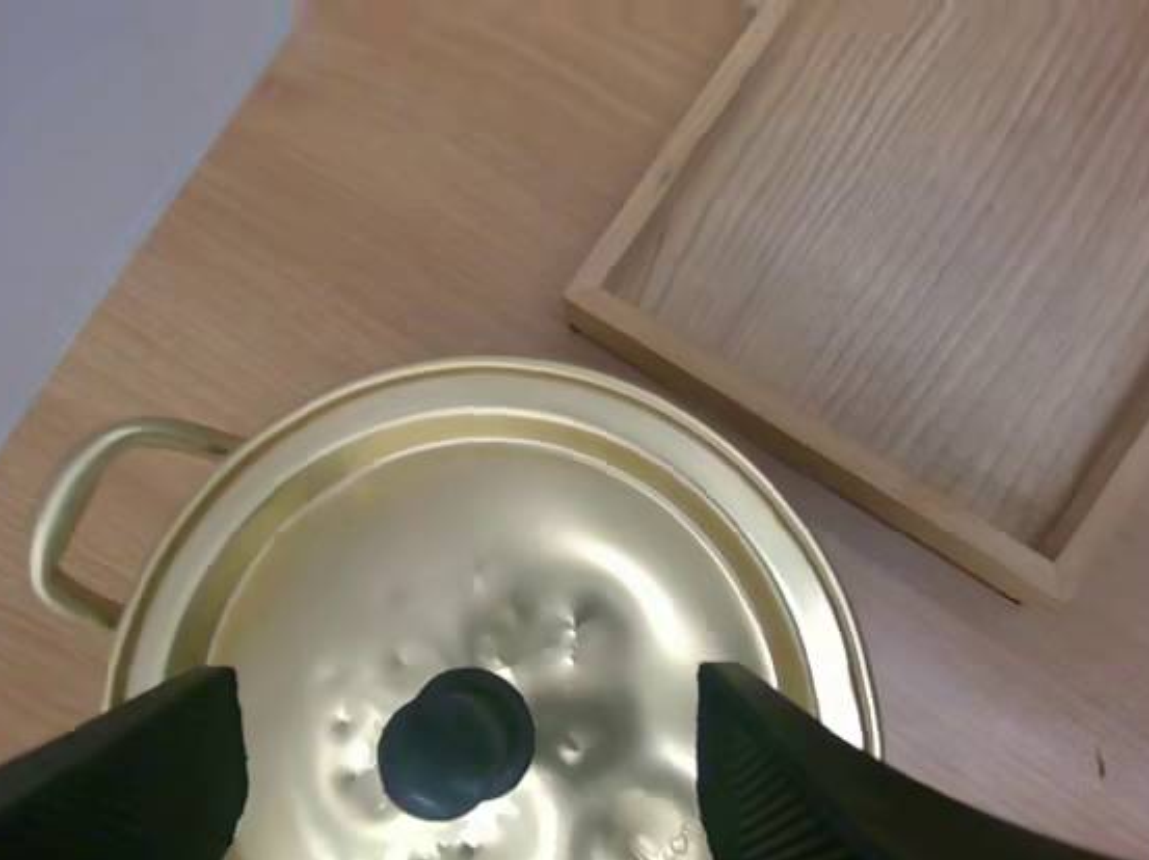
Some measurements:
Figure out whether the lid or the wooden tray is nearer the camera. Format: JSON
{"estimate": "lid"}
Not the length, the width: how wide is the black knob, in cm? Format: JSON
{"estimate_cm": 3.2}
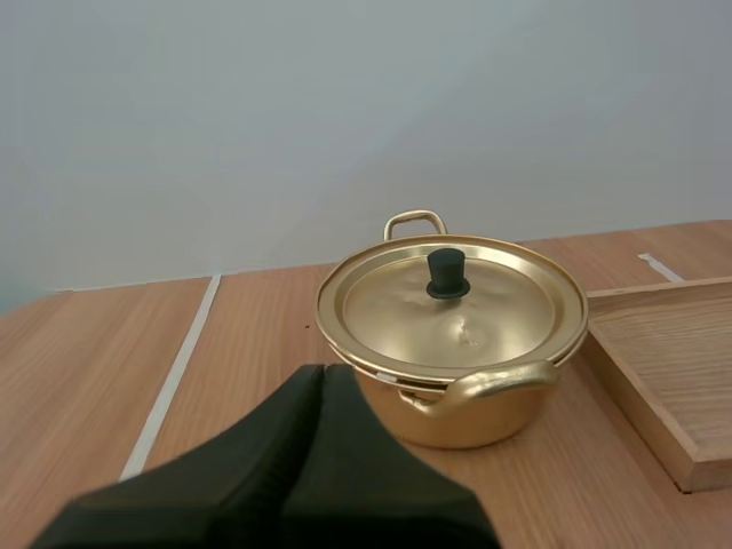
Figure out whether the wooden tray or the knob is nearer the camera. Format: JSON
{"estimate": "knob"}
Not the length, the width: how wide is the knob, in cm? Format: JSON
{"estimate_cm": 2.0}
